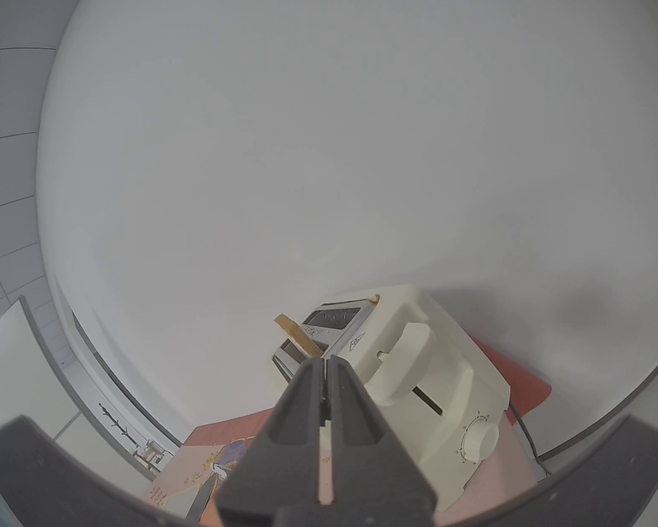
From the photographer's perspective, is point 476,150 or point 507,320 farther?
point 507,320

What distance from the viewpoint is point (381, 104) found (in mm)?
205

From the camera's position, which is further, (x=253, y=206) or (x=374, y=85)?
(x=253, y=206)

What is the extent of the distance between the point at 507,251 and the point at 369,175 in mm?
198

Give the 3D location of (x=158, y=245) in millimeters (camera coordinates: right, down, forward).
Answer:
(-374, -33, 406)

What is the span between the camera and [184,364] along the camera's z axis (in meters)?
0.571

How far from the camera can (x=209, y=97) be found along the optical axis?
9.94 inches

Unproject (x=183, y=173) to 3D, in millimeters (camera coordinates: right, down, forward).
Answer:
(-252, -151, 317)

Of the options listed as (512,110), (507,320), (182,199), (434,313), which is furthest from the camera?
(182,199)

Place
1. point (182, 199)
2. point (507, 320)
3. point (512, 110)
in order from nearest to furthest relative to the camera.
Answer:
point (512, 110), point (507, 320), point (182, 199)

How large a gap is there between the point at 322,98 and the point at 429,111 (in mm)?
125

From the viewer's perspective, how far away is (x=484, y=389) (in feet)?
0.455

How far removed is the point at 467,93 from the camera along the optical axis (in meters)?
0.174

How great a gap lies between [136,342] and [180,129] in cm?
83.0

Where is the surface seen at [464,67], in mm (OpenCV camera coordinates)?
(152, -212, 161)

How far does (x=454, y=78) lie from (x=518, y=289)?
0.275 m

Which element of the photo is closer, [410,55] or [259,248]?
[410,55]

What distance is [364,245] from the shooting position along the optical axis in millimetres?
278

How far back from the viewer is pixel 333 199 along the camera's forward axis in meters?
0.266

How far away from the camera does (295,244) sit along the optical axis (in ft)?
1.004

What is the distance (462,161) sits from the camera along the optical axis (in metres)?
0.206

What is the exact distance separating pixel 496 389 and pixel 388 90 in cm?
31.6

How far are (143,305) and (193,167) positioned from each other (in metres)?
0.487
